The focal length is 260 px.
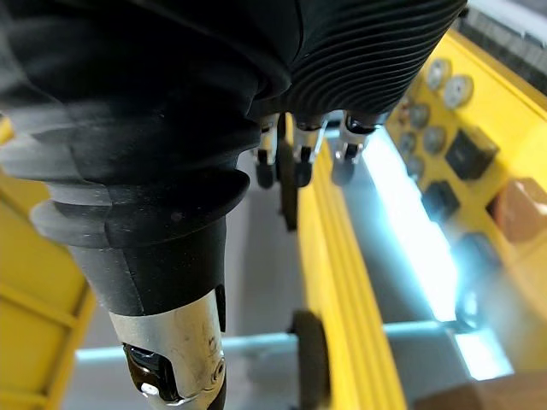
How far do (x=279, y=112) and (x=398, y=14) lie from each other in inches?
2.01

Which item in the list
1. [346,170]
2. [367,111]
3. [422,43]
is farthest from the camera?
[346,170]

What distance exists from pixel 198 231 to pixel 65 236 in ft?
0.10

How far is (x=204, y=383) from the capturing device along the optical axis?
94 millimetres

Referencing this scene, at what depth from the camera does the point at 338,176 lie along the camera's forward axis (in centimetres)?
19.2

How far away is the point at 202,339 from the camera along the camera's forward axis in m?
0.09

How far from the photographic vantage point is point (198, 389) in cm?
9.2

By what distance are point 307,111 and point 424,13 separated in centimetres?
4.8

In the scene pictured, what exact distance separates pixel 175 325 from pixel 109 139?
5.9 centimetres

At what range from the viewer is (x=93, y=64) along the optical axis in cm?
4.2

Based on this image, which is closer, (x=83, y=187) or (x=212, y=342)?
(x=83, y=187)

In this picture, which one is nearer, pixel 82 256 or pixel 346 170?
pixel 82 256

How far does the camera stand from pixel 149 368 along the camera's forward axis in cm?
8.4

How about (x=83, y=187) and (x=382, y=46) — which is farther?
(x=382, y=46)

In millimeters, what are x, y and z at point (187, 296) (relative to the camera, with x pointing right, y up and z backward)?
(-24, -25, -79)

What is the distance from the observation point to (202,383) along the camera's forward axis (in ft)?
0.30

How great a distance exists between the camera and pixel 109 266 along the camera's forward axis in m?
0.07

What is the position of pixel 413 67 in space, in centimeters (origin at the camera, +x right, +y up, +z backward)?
(4.8, 4.8, -8.4)

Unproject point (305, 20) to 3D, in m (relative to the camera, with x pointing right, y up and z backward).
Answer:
(0.009, 0.044, -0.057)

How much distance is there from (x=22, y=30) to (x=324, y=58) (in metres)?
0.07

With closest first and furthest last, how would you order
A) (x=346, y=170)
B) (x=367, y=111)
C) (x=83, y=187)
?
(x=83, y=187) → (x=367, y=111) → (x=346, y=170)

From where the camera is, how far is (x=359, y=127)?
13.4 centimetres
